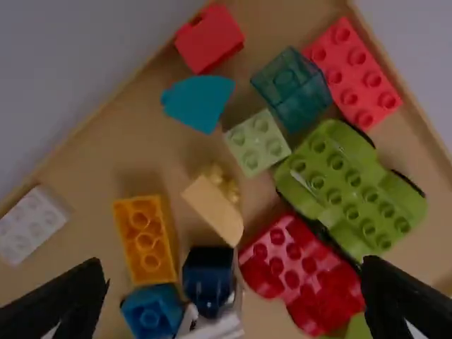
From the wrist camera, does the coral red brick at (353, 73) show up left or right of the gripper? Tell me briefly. From what I can see, right.
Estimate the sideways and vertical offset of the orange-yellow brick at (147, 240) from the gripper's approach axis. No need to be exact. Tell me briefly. You'd move 6cm to the left and 5cm down.
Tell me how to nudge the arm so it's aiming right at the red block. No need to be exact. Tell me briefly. Shift 1cm to the left and 7cm up.
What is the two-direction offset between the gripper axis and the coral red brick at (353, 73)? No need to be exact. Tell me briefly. You'd move 7cm to the right and 5cm up.
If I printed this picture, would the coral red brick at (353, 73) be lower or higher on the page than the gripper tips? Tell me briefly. The coral red brick at (353, 73) is higher in the picture.
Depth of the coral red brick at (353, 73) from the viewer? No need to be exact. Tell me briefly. Looks like 16cm.
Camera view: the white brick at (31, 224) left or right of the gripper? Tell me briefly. The answer is left.
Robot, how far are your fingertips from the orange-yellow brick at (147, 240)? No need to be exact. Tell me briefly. The gap is 11cm.
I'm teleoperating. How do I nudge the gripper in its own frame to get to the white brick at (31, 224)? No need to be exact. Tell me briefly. Move the gripper 15cm to the left, 5cm down and 10cm forward.
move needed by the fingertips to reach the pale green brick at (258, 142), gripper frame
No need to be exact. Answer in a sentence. The fingertips need to go 2cm to the right, 1cm up and 9cm forward.
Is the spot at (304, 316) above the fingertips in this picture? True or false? False.
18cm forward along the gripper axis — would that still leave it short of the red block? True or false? False
